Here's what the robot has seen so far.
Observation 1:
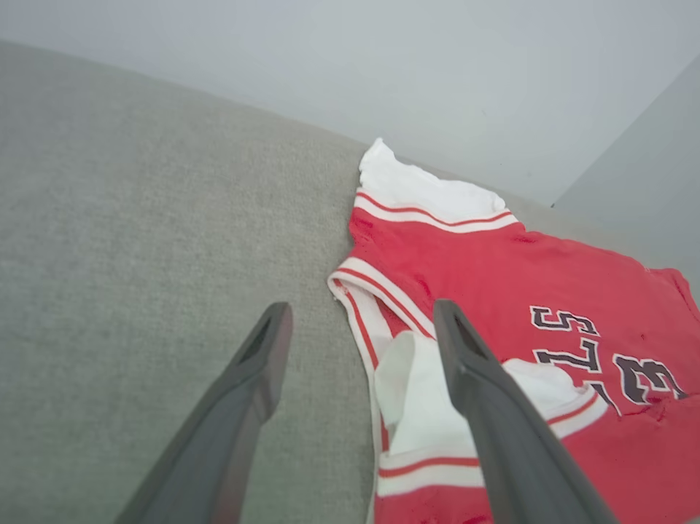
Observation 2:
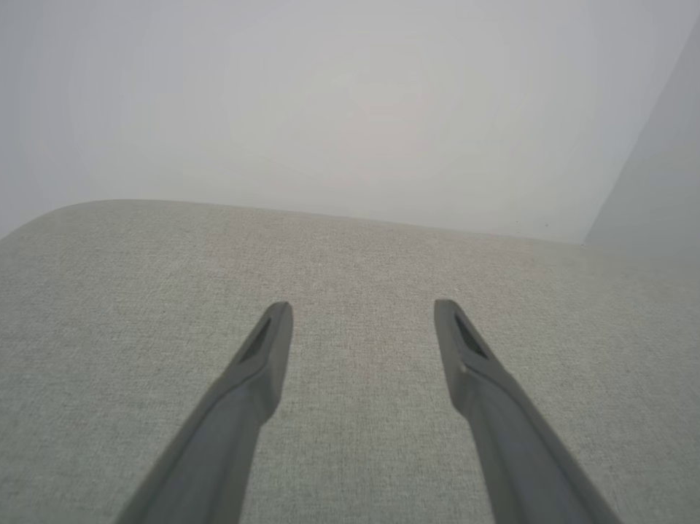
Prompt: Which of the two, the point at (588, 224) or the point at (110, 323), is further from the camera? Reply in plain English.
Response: The point at (588, 224) is deeper.

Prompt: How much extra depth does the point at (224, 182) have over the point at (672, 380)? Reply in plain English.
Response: It's 36.4 cm farther away.

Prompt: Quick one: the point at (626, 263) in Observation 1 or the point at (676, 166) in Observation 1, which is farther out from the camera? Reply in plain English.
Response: The point at (676, 166) in Observation 1 is farther.

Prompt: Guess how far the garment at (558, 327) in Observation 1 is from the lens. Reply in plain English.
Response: Somewhere near 26.3 cm.

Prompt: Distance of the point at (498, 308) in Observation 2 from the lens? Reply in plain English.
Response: Roughly 31.6 cm.

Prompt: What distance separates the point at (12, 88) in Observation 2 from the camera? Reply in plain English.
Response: It's roughly 54.5 cm from the lens.

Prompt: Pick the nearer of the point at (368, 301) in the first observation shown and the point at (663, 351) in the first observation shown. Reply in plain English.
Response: It's the point at (368, 301) in the first observation shown.

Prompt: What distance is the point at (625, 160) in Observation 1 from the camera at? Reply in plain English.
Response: 61.9 cm.

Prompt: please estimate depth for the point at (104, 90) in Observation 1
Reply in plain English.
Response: 27.8 cm.

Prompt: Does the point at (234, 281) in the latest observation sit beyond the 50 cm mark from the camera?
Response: no

